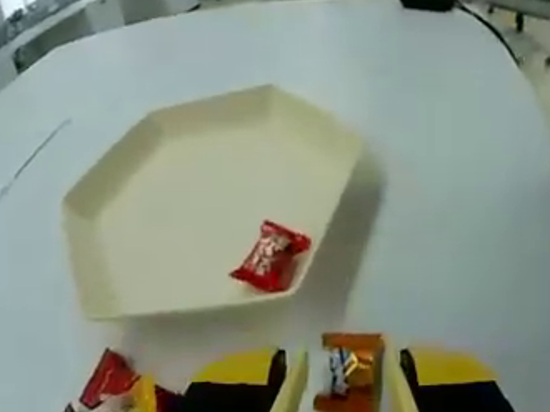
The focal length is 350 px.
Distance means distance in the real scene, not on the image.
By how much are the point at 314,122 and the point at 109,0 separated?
3.115 m

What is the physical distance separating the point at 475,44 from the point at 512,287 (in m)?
0.366

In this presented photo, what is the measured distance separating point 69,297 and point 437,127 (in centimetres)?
31.1

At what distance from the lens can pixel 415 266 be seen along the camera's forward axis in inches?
7.08

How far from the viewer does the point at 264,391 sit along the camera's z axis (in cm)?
8.5

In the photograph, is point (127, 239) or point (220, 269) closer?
point (220, 269)

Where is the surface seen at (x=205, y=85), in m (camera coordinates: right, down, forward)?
(-0.084, -0.137, 0.388)

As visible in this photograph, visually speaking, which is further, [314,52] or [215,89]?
[314,52]

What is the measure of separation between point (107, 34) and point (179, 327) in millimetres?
905

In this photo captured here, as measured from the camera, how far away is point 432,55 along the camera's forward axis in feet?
1.179

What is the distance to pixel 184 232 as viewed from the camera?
0.742 ft

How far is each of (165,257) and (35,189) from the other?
0.226 m

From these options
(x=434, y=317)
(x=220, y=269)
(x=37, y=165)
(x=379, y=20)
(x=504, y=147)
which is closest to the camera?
(x=434, y=317)

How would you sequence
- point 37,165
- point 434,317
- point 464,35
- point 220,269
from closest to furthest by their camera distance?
1. point 434,317
2. point 220,269
3. point 37,165
4. point 464,35

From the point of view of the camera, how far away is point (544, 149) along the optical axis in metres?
0.220

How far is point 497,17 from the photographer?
90.10 inches

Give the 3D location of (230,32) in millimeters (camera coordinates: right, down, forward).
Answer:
(-82, -282, 530)

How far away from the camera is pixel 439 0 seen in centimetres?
48.3

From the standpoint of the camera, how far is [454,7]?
0.486m

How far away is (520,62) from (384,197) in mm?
2427

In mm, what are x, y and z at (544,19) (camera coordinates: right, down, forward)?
(1649, -1214, 1514)

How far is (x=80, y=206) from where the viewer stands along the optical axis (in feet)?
0.793

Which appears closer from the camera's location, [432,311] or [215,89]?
[432,311]
